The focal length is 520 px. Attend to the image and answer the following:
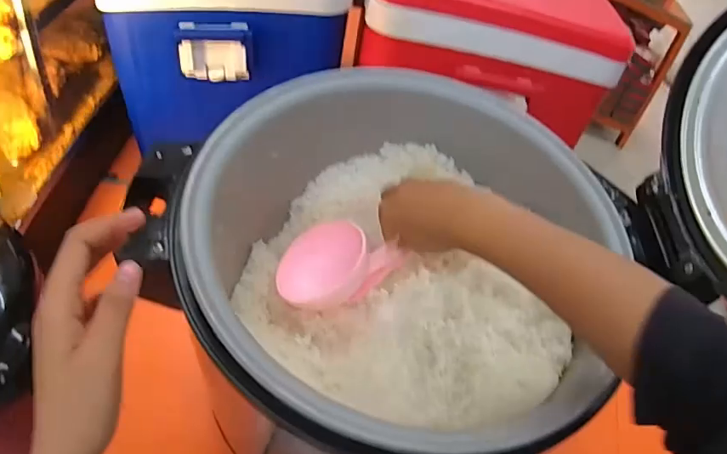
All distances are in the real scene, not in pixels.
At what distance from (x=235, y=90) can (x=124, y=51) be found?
15.7cm

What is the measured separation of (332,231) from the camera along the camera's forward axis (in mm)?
527

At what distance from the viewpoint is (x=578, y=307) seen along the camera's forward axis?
0.931ft

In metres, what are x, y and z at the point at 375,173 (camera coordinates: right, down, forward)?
(0.013, -0.056, 0.550)

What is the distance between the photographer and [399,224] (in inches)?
16.40

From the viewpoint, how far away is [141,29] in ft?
1.859

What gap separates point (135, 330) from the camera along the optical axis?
0.584m

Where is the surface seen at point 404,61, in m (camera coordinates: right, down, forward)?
(0.048, -0.188, 0.570)

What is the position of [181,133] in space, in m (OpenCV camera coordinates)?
(-0.233, -0.127, 0.645)

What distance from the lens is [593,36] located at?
52.5 centimetres

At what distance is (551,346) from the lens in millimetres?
410

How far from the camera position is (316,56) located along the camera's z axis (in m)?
0.613

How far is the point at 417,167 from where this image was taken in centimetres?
53.9
